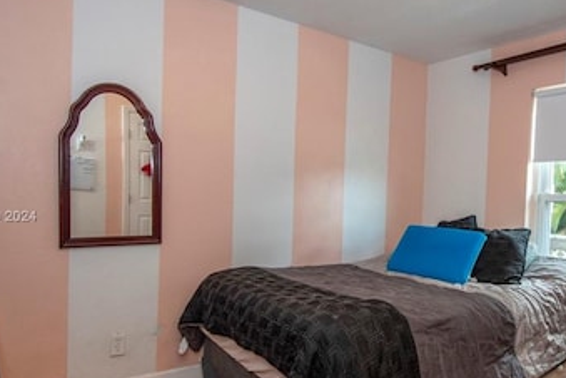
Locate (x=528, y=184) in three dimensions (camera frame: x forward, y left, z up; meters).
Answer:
(3.37, -1.80, 0.03)

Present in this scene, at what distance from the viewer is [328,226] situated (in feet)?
12.2

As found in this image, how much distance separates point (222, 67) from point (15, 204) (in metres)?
1.41

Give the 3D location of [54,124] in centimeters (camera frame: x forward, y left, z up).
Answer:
(283, 118, 33)

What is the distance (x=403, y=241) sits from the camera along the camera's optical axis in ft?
11.1

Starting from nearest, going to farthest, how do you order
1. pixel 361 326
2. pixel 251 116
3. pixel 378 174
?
pixel 361 326 < pixel 251 116 < pixel 378 174

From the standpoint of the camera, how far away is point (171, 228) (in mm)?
3115

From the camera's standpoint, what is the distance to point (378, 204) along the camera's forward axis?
3.99 meters

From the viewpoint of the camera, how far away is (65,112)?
2.86 metres

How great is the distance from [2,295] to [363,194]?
2.43 meters

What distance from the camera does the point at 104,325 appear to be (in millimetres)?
2929

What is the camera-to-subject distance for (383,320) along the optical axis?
198cm

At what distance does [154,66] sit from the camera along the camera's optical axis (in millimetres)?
3075

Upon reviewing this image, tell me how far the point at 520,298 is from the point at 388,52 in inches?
92.8

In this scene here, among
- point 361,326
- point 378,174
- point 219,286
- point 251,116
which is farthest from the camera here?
point 378,174

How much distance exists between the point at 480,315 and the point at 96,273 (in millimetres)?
2093

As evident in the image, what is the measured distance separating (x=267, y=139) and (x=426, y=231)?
1.26 m

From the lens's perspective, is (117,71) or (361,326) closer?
(361,326)

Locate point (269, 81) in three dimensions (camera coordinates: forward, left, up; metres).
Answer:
(3.45, 0.07, 0.73)

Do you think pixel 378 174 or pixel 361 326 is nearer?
pixel 361 326

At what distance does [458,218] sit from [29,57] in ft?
10.1

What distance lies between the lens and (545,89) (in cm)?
329

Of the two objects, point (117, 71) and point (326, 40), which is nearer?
point (117, 71)
